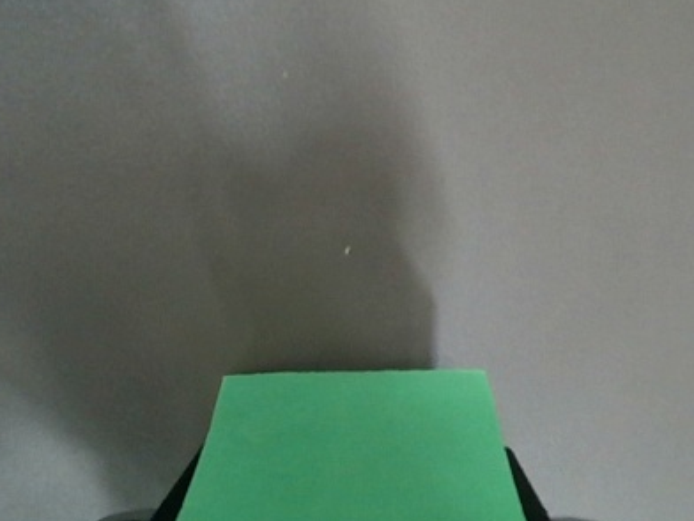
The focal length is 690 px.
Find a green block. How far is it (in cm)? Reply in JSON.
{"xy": [347, 482], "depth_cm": 12.3}
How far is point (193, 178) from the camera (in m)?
0.138
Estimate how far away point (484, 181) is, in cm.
16.4
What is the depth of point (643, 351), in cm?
20.4
